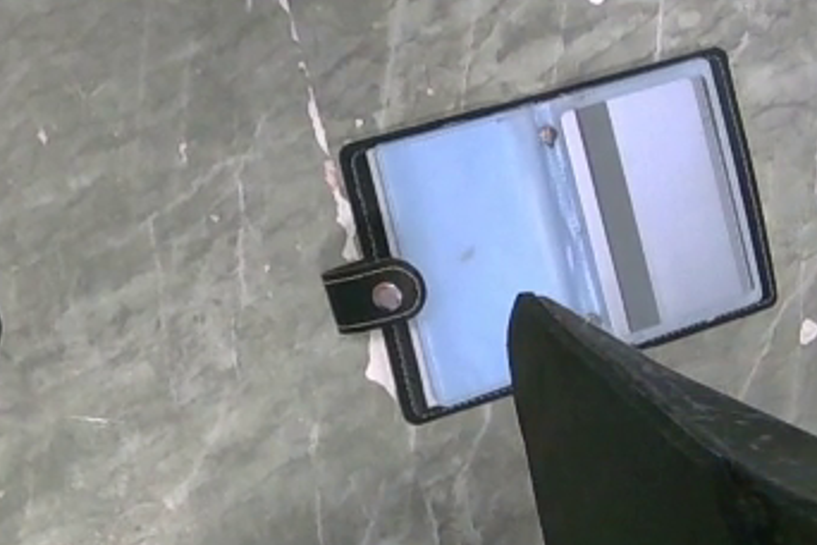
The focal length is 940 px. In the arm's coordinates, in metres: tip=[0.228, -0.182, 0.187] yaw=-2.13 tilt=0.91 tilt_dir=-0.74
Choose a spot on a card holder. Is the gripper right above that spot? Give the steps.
Card holder: at (600, 194)
Where the gripper would land: (185, 265)
Offset right in the image ≈ 0.151 m
Offset up in the image ≈ 0.025 m
Image right, in the arm's axes = (cos(yaw), sin(yaw)) = (cos(-2.13), sin(-2.13)) = (-0.531, -0.848)
Image up, in the arm's axes = (-sin(yaw), cos(yaw)) = (0.848, -0.531)
Move = offset right * image right + offset up * image up = 0.151 * (-0.531, -0.848) + 0.025 * (0.848, -0.531) = (-0.059, -0.141) m
New position = tip + move = (0.228, -0.182) + (-0.059, -0.141) = (0.169, -0.323) m
Length of the move = sqrt((-0.059)^2 + (-0.141)^2) = 0.153 m
Lined up (within 0.02 m)? 0.153 >= 0.02, so no
